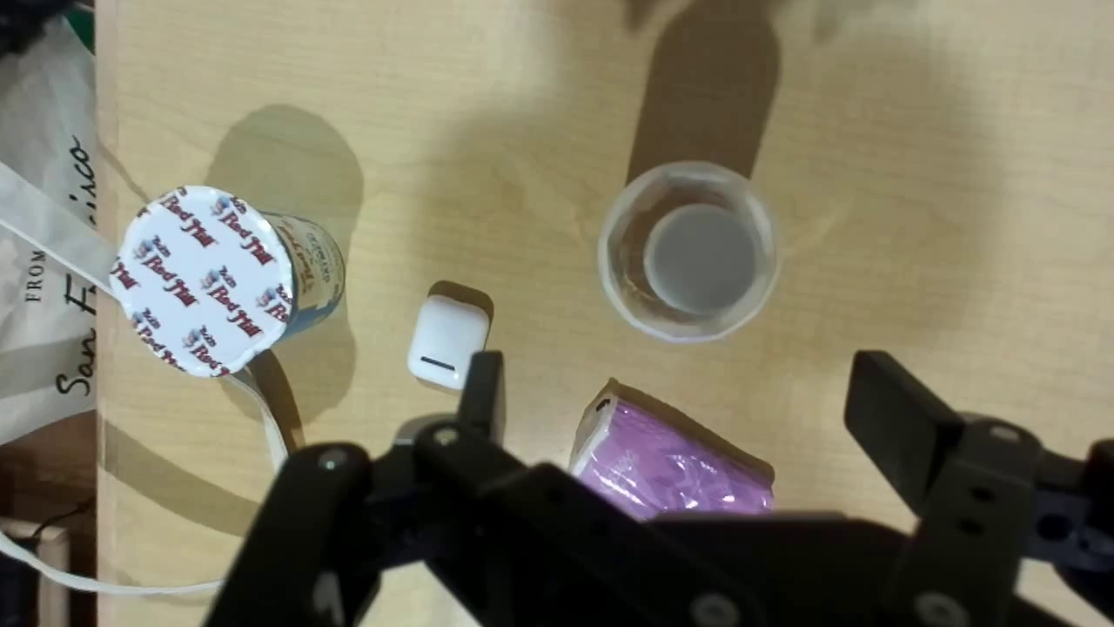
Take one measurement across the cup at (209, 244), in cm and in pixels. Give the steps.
Real size ≈ 9.2 cm
Endpoints: (176, 189), (271, 345)
Size in the image = sqrt((271 - 176)^2 + (345 - 189)^2) = 183 px
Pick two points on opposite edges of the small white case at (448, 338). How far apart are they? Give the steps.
Real size ≈ 5.3 cm
Endpoints: (434, 383), (460, 301)
Size in the image = sqrt((460 - 434)^2 + (383 - 301)^2) = 86 px
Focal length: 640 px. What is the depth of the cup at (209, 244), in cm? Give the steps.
Depth = focal length * real size / size in the image = 640 * 9.2 / 183 = 32.2 cm
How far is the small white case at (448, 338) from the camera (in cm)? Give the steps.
Depth = focal length * real size / size in the image = 640 * 5.3 / 86 = 39.4 cm
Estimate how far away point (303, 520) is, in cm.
9.3
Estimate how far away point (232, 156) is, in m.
0.407
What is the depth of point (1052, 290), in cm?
35.6
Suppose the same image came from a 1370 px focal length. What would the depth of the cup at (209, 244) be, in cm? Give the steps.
Depth = focal length * real size / size in the image = 1370 * 9.2 / 183 = 68.9 cm
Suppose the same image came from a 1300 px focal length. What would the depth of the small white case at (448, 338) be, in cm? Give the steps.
Depth = focal length * real size / size in the image = 1300 * 5.3 / 86 = 80.1 cm
